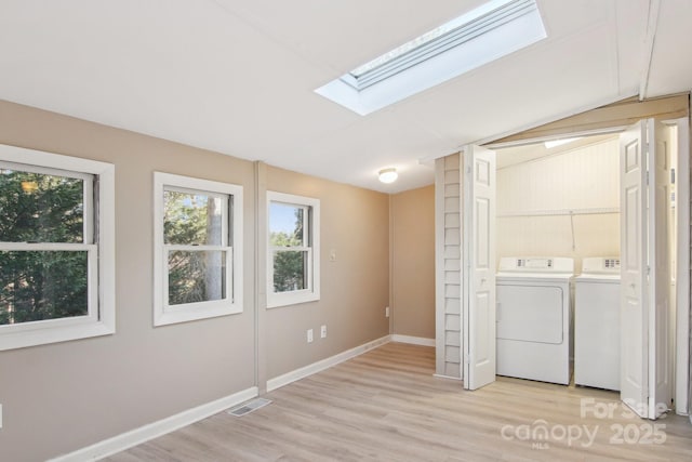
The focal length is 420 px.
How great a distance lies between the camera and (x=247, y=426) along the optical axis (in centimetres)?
293

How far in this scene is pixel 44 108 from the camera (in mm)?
2248

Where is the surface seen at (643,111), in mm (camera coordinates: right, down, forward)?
(2356, -941, 3285)

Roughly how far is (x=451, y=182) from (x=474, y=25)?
182cm

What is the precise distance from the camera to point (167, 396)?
2.85 metres

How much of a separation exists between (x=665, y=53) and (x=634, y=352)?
2109mm

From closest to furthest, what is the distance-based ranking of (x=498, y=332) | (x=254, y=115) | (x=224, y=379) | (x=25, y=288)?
(x=25, y=288), (x=254, y=115), (x=224, y=379), (x=498, y=332)

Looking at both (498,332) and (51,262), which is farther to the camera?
(498,332)

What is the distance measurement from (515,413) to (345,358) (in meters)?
2.03

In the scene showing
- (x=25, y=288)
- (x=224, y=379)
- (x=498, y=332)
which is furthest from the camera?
(x=498, y=332)

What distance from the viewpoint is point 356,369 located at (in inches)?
171

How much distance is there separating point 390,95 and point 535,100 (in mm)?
1113

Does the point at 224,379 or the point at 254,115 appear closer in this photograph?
the point at 254,115

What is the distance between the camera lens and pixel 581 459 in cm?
246

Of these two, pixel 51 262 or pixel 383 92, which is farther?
pixel 383 92

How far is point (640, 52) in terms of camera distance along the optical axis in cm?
254

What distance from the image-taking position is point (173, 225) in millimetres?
3021

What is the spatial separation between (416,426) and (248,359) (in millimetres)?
1461

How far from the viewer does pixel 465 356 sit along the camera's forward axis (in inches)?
148

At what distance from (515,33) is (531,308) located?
2.60m

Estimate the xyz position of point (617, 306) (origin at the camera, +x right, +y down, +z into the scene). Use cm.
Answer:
(237, 66, 362)

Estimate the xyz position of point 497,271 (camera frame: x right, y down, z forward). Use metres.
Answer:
(1.75, 0.46, 4.79)

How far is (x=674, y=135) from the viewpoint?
136 inches
